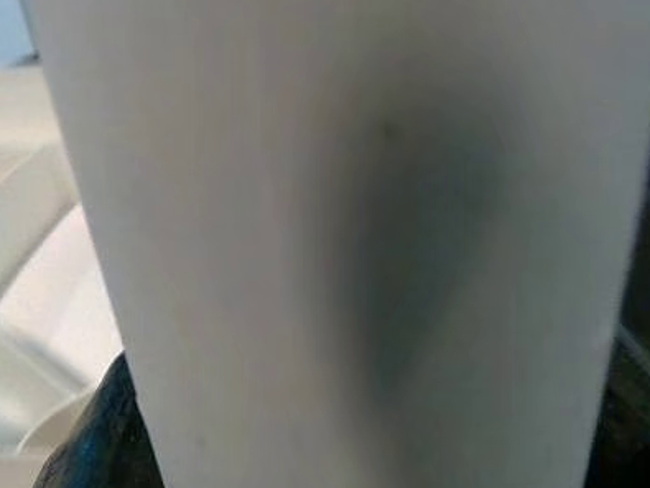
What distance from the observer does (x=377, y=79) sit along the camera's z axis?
0.045 metres

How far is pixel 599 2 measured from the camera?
0.047m

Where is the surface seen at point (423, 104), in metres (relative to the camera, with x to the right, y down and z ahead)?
(0.007, -0.010, 0.046)

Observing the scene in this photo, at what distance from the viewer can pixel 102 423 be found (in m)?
0.062

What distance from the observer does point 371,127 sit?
46 millimetres

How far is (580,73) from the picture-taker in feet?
0.160

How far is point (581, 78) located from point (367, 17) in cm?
1.7

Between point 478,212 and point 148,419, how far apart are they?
0.034m

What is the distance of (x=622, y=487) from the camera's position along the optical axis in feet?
0.201

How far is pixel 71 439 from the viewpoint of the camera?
0.063 meters

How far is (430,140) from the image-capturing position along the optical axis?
4.7cm

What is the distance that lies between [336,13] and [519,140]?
1.6cm

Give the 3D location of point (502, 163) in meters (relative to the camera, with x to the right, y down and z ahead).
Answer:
(0.013, -0.006, 0.049)

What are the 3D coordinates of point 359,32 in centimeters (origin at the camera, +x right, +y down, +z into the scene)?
(0.2, -1.4, 4.3)

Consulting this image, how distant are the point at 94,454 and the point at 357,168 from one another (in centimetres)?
3.6

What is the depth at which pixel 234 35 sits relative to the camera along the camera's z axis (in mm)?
44
